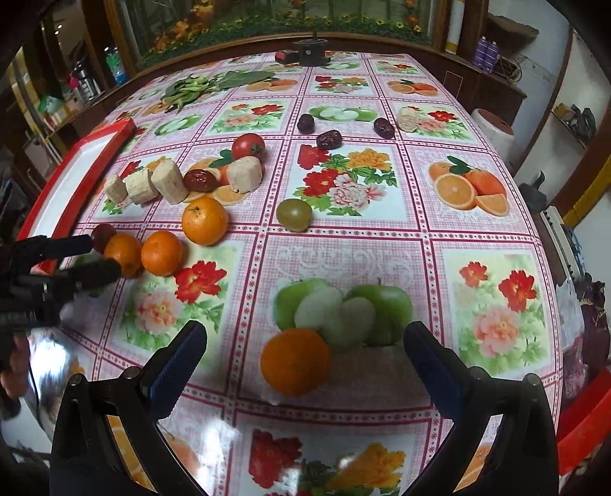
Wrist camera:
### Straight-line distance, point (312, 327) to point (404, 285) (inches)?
2.6 inches

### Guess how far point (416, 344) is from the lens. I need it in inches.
3.6 inches

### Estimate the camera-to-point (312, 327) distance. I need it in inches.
5.4 inches

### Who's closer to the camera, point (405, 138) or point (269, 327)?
point (269, 327)

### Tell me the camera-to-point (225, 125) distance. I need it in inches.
10.1 inches

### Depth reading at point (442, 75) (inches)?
32.6 inches

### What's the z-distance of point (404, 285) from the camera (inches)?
5.6 inches

